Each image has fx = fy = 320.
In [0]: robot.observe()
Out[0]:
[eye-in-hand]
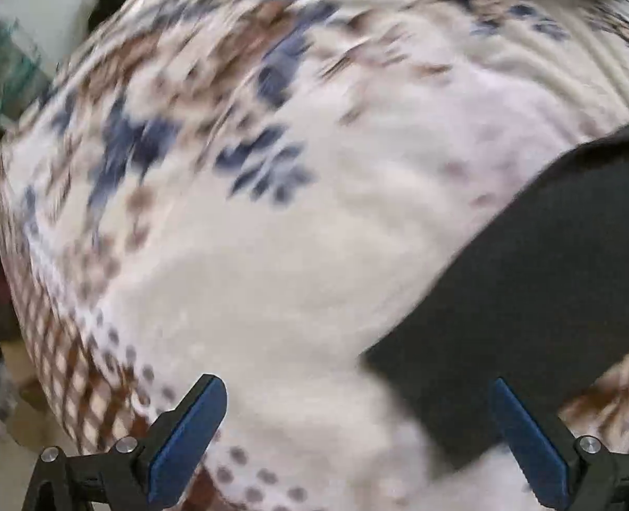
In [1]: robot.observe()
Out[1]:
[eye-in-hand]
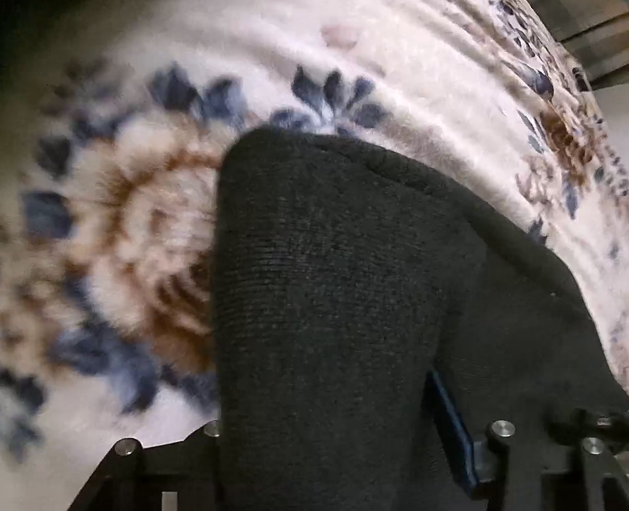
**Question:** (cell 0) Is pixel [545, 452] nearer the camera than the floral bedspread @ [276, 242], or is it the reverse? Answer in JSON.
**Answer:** {"answer": "pixel [545, 452]"}

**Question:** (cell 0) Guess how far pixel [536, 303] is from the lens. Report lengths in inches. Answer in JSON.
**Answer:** {"answer_in": 5.8}

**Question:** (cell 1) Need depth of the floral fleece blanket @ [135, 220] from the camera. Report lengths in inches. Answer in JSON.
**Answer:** {"answer_in": 3.8}

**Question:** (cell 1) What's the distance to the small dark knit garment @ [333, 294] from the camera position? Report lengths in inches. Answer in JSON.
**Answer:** {"answer_in": 3.4}

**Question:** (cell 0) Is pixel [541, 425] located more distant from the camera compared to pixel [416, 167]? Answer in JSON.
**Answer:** {"answer": false}

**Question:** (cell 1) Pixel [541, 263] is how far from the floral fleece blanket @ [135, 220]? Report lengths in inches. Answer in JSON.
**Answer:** {"answer_in": 8.2}

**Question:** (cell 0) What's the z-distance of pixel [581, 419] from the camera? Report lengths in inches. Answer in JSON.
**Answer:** {"answer_in": 5.0}

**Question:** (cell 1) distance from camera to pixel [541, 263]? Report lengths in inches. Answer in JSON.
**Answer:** {"answer_in": 6.2}

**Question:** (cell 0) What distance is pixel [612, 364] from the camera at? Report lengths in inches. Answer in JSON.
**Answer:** {"answer_in": 5.1}

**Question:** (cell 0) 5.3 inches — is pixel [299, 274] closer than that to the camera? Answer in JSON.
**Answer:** {"answer": false}

